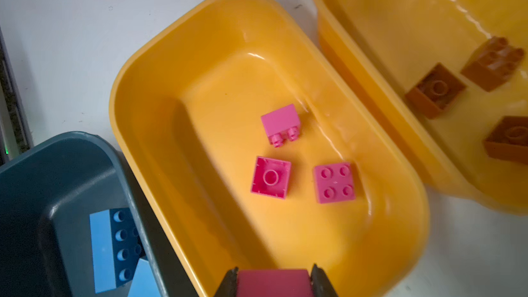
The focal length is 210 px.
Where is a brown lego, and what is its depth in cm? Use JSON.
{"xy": [521, 139], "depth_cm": 17.6}
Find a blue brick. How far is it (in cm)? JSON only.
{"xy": [115, 243], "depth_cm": 19.1}
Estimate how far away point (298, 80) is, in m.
0.215
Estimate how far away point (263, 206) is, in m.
0.212
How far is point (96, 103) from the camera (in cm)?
25.0
